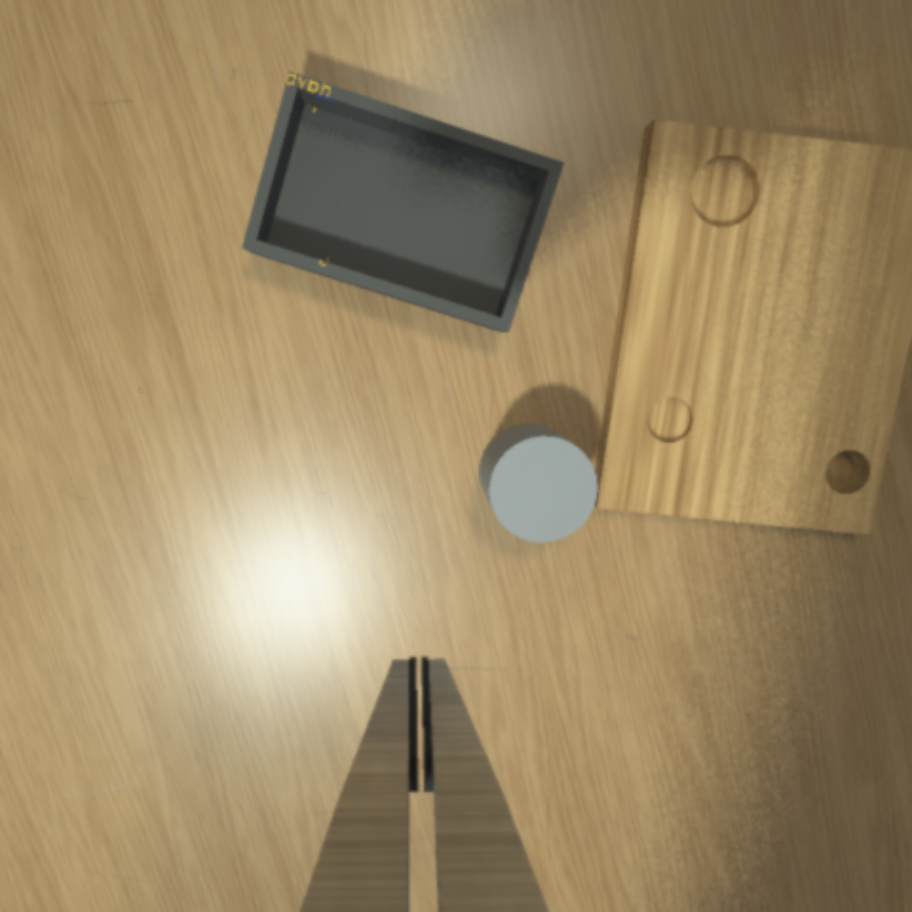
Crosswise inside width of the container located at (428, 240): 5cm
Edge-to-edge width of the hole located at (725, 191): 3cm
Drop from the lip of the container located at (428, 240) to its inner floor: 2cm
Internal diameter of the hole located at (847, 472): 2cm
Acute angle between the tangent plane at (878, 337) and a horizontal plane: 0°
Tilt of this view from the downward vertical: 10°
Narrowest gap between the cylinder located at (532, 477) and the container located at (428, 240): 4cm
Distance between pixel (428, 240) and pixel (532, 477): 10cm
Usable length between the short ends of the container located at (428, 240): 9cm
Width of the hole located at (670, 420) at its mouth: 2cm
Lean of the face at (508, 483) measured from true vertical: 90°
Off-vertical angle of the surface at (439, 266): 90°
